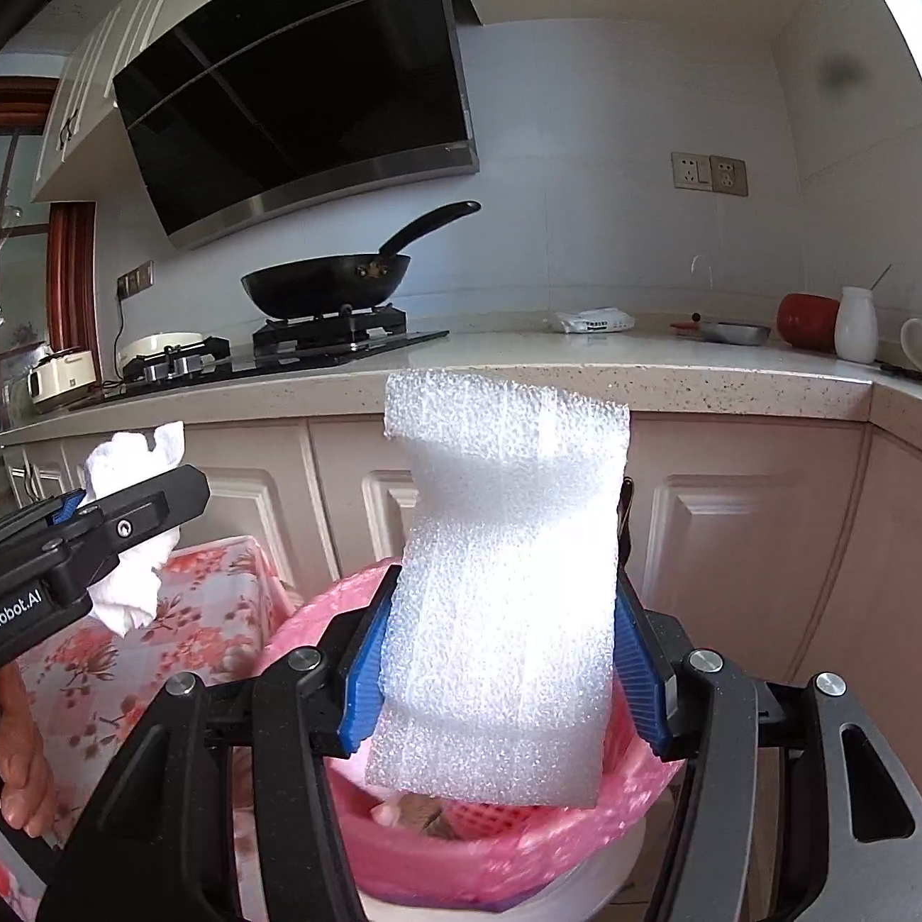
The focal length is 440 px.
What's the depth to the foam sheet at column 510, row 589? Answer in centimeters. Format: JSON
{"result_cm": 9.2}

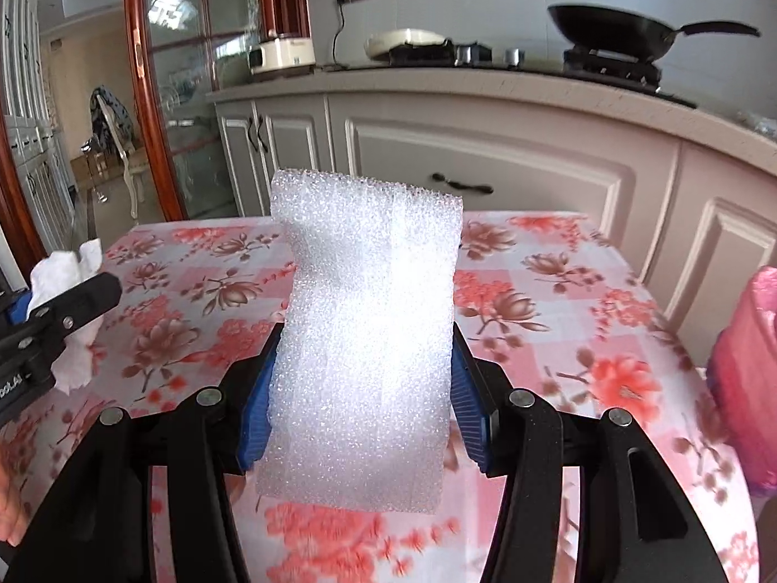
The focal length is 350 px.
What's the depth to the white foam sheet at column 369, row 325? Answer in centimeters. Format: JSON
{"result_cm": 9.5}

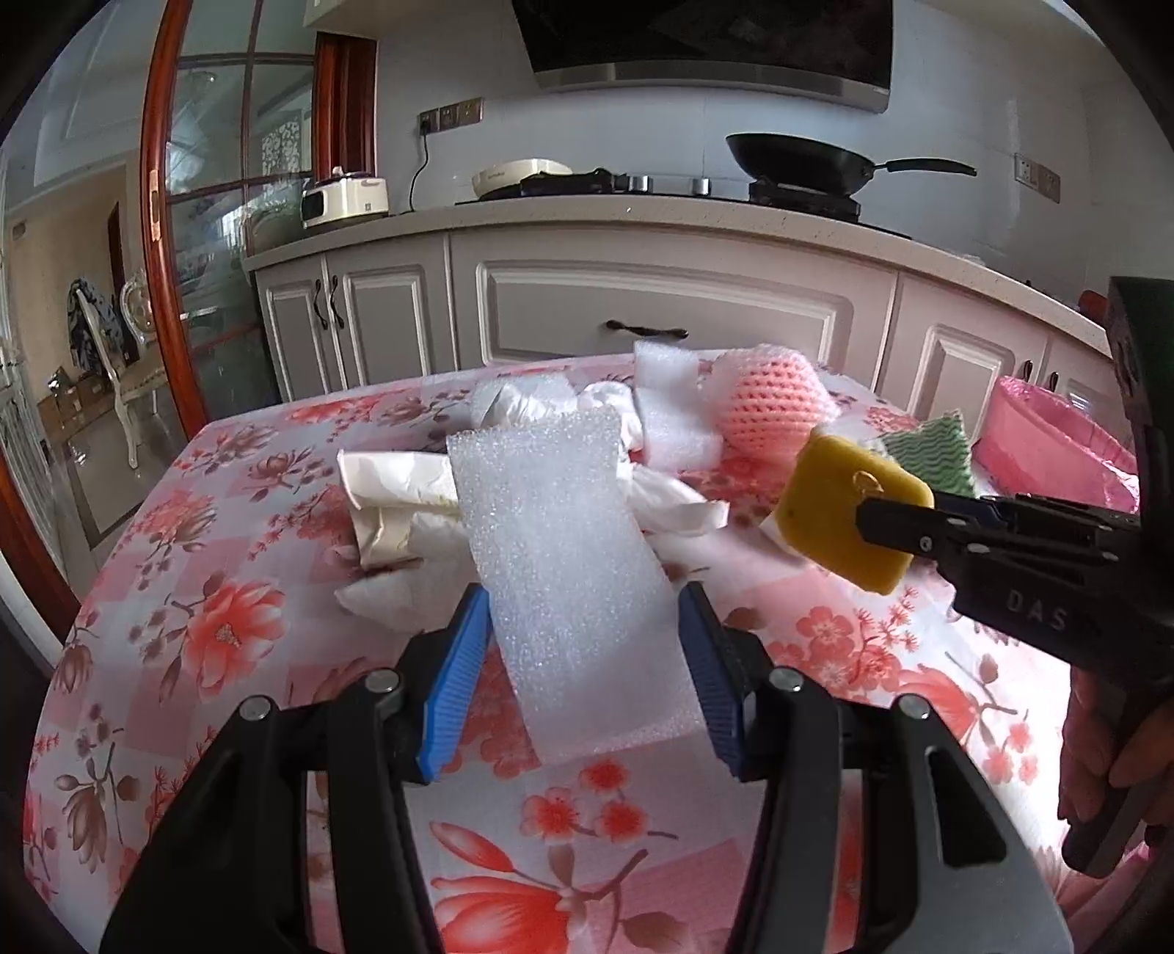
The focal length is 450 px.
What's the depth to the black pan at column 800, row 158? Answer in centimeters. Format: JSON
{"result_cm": 56.7}

